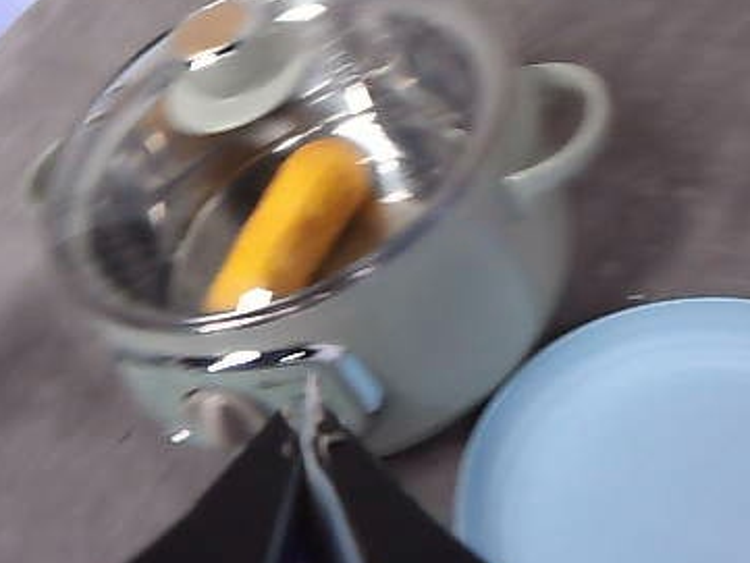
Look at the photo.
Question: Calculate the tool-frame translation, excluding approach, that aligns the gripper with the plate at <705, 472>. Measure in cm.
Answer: 17 right / 16 down

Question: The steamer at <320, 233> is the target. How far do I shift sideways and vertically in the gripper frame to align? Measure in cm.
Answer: 1 right / 9 down

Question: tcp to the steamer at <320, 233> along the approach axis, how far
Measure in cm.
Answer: 33

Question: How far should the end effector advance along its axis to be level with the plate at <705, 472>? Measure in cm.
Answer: 22

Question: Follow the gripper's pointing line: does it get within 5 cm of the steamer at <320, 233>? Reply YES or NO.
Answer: NO

